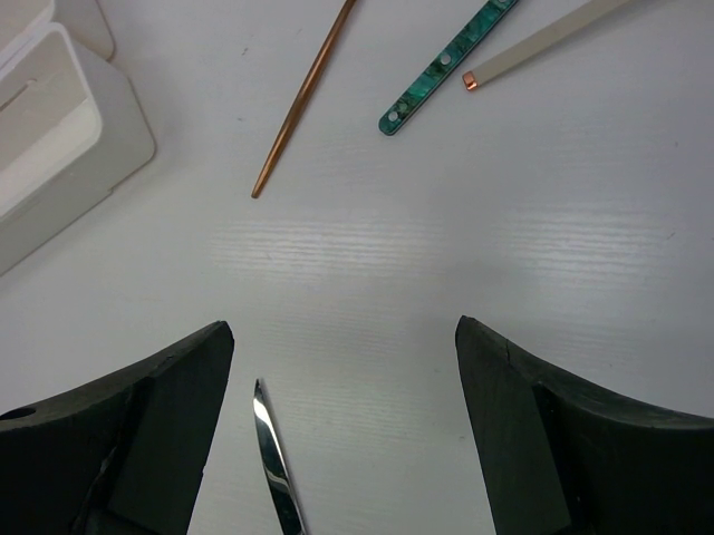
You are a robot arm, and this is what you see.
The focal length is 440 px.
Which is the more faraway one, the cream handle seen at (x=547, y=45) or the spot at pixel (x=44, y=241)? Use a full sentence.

Between the cream handle seen at (x=547, y=45) and the spot at pixel (x=44, y=241), the more distant from the lens is the spot at pixel (x=44, y=241).

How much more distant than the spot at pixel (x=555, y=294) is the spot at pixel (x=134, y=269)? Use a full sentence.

The front-to-back separation from the spot at pixel (x=555, y=294) back to the spot at pixel (x=134, y=269) is 9.9 centimeters.

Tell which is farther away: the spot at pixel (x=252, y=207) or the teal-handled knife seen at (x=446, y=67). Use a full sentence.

For the spot at pixel (x=252, y=207) versus the teal-handled knife seen at (x=446, y=67), the deeper object is the spot at pixel (x=252, y=207).

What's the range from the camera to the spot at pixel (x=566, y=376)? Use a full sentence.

The spot at pixel (x=566, y=376) lies at roughly 9.3 centimeters from the camera.

